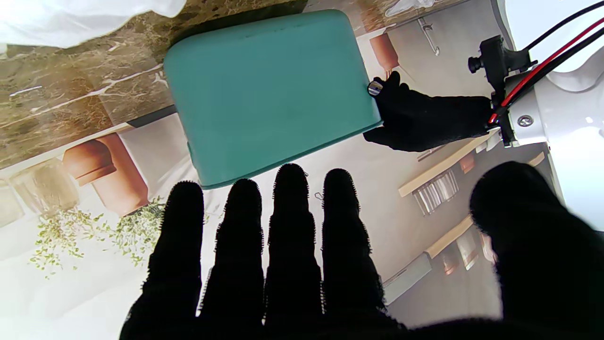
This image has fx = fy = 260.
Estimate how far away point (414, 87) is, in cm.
77.5
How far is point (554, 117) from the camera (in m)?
0.248
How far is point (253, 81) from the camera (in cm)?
24.6
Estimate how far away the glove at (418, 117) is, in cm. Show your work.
True size ≈ 12.3 cm
Edges: (377, 105), (481, 135)
Apparent size = √((481 - 377)² + (135 - 105)²) = 108 px
Distance = focal length · true size / apparent size = 260 · 12.3 / 108 = 29.6 cm
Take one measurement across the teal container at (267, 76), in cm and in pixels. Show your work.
True size ≈ 20.7 cm
Edges: (180, 119), (363, 63)
Apparent size = √((363 - 180)² + (119 - 63)²) = 191 px
